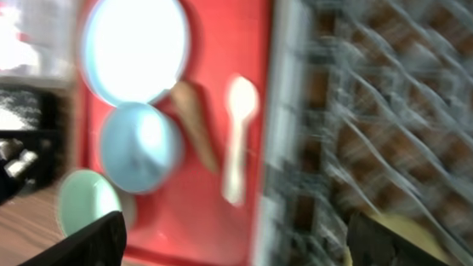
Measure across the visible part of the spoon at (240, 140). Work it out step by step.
Real size ≈ 16.0 cm
Endpoints: (237, 205), (244, 79)
Size in the image = √((244 − 237)² + (205 − 79)²) = 126 px
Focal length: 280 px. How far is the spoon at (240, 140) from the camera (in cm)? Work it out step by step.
Depth = focal length × real size ÷ size in the image = 280 × 16.0 ÷ 126 = 35.6 cm
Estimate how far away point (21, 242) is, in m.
0.51
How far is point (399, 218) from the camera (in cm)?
27.8
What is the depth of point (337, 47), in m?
0.31
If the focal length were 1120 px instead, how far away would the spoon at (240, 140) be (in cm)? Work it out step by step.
Depth = focal length × real size ÷ size in the image = 1120 × 16.0 ÷ 126 = 142.2 cm
